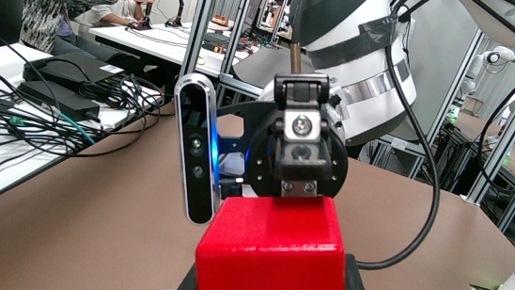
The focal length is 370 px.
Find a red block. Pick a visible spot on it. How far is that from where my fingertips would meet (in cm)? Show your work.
Where the fingertips would meet: at (276, 273), depth ≈ 16.4 cm
Red block: at (270, 253), depth ≈ 11.5 cm
Ahead = object depth − fingertip depth = 11.5 − 16.4 = -4.9 cm
Right of the fingertips ≈ 0.1 cm
Down from the fingertips ≈ -2.5 cm
Straight-line distance = √(ahead² + right² + down²) = √((-4.9)² + 0.1² + (-2.5)²) = 5.5 cm
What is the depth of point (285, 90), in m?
0.154
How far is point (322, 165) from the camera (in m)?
0.132
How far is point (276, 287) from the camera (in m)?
0.116
